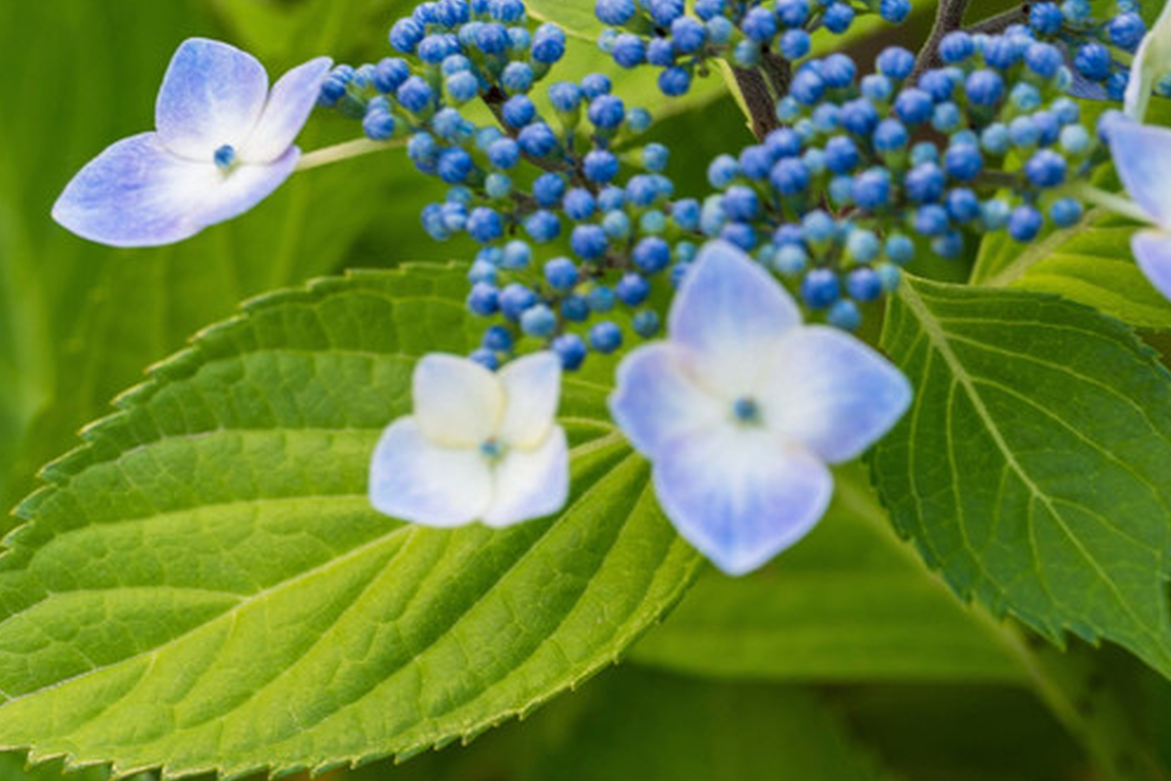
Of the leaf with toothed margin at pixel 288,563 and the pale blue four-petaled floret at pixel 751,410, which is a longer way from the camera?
leaf with toothed margin
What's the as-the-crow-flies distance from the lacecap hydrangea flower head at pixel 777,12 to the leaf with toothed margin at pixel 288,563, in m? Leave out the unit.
0.071
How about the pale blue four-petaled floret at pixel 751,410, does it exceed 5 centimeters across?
Nope
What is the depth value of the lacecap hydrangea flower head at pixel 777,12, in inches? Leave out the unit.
10.7
